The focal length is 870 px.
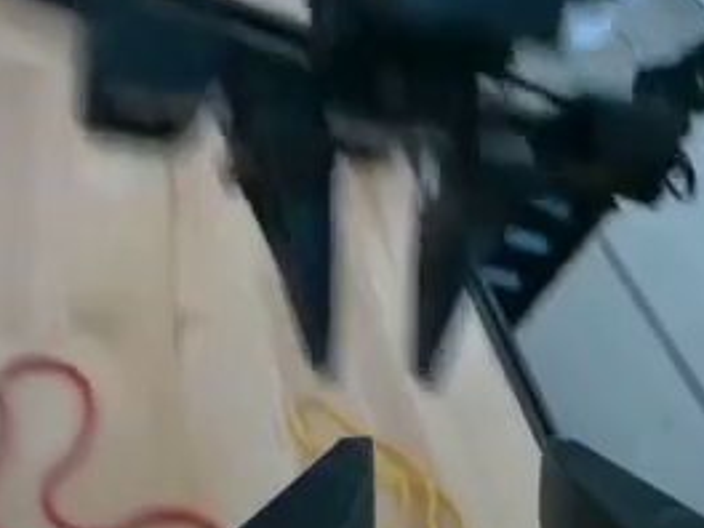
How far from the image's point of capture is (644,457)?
2028mm

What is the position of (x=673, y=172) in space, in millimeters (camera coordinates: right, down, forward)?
(286, -81, 762)

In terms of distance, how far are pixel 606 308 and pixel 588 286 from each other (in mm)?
92

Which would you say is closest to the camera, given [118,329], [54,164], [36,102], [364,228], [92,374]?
[92,374]

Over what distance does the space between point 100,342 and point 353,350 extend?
126 mm

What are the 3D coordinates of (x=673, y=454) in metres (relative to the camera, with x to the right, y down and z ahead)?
(0.804, 0.476, 2.095)

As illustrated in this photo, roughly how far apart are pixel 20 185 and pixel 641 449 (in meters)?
1.921

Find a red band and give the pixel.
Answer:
[57,478]

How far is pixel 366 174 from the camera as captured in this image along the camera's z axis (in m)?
0.572

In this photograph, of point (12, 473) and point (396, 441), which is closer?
point (12, 473)

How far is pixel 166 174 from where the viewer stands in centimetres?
46.6

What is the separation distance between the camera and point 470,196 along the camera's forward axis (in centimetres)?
27.0

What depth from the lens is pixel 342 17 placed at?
9.91 inches

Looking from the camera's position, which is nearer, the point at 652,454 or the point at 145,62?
the point at 145,62

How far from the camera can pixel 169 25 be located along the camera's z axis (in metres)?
0.239

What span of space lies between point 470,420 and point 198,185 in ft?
0.628

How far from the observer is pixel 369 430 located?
0.383 m

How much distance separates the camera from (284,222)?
0.842 feet
